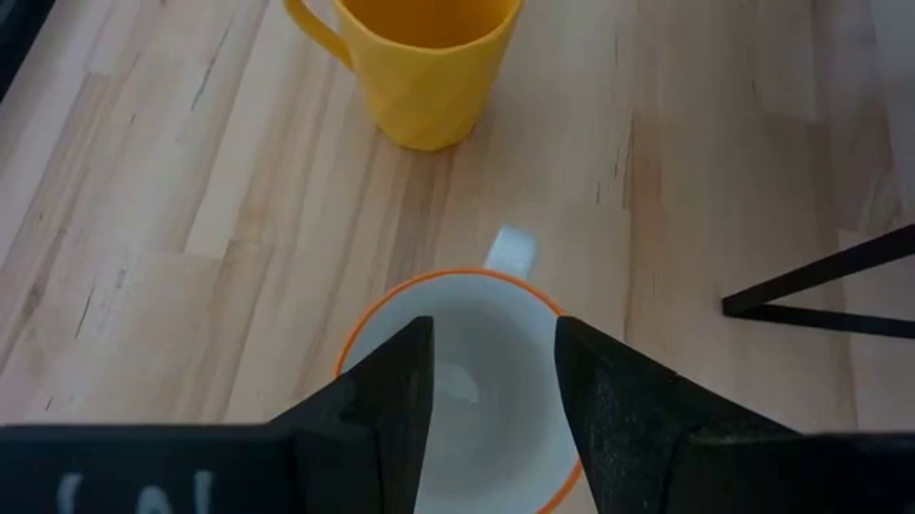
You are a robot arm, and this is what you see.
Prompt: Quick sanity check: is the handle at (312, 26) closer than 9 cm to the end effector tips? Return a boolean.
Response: False

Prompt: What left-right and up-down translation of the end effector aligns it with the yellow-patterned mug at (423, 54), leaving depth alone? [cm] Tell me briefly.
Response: You'd go 2.7 cm left and 7.2 cm up.

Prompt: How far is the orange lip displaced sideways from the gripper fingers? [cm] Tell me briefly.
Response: About 2.2 cm left, I think.

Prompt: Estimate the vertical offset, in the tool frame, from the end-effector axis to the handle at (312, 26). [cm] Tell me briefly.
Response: The gripper should go 8.9 cm up.

